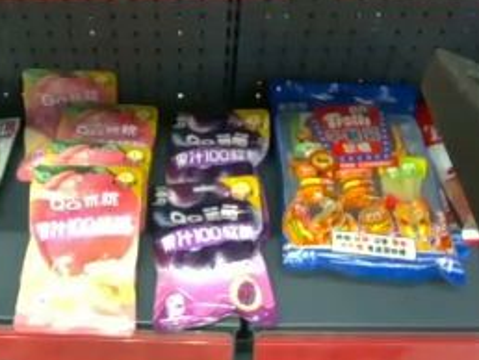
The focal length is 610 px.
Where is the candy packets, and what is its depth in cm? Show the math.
Location: (205, 225)
Endpoints: (154, 256), (258, 250)
Size in pixels = √((258 − 154)² + (256 − 250)²) = 104 px
True size ≈ 9.8 cm
Distance = focal length × true size ÷ size in pixels = 610 × 9.8 ÷ 104 = 57.5 cm
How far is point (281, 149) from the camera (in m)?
0.635
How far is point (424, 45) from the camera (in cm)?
67.3
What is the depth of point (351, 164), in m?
0.616
